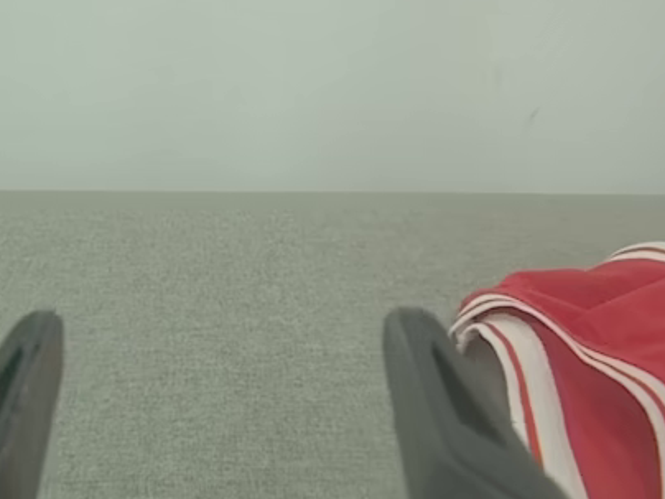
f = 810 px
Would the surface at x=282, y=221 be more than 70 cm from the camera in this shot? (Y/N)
N
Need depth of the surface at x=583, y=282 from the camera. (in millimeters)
I'd estimate 341 mm.
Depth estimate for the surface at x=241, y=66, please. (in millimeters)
About 635 mm.
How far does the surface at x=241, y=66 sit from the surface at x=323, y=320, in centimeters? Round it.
Close to 34 cm.
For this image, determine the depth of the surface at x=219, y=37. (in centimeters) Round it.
It's 62 cm away.
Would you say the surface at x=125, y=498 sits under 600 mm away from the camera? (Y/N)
Y
